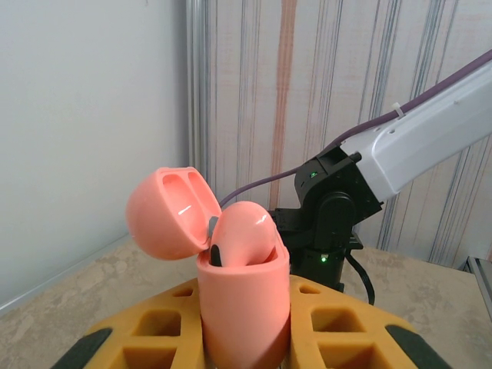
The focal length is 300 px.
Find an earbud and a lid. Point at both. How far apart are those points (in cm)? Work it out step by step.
Earbud: pixel (243, 240), depth ≈ 7.0 cm
Lid: pixel (171, 207), depth ≈ 7.3 cm
Gap across the image ≈ 1.9 cm
Depth gap = 7.3 - 7.0 = 0.3 cm
Straight-line distance = √(gap across the image² + depth gap²) = √(1.9² + 0.3²) = 1.9 cm
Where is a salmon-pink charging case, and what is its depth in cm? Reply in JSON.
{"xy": [244, 297], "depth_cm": 6.4}
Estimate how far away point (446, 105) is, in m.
0.253
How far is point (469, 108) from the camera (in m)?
0.251
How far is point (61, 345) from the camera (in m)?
0.423
